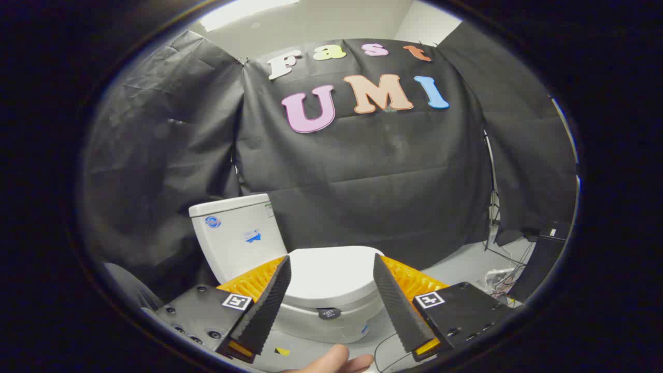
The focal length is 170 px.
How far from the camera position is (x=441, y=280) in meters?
0.648

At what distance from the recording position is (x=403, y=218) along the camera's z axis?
0.792 meters

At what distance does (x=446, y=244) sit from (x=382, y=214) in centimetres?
46.5

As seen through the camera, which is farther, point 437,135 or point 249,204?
point 437,135

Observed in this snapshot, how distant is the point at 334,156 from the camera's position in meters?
0.818

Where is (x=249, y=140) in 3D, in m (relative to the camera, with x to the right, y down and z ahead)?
(-0.515, -0.363, 0.884)

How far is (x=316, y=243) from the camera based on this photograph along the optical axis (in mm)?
871

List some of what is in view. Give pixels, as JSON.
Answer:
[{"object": "black box", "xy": [541, 256]}]

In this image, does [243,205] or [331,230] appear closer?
[243,205]

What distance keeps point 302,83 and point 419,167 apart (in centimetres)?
86.8

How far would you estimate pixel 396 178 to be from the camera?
2.559 ft

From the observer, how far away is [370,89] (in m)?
0.736

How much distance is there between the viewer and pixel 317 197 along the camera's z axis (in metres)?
0.849

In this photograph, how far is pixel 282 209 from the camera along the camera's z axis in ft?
2.895

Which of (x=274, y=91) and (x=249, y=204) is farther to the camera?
(x=274, y=91)

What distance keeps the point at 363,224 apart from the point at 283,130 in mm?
719

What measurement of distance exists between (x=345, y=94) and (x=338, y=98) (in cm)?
4.8

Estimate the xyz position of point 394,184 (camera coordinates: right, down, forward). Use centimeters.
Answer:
(28.3, -5.0, 78.3)
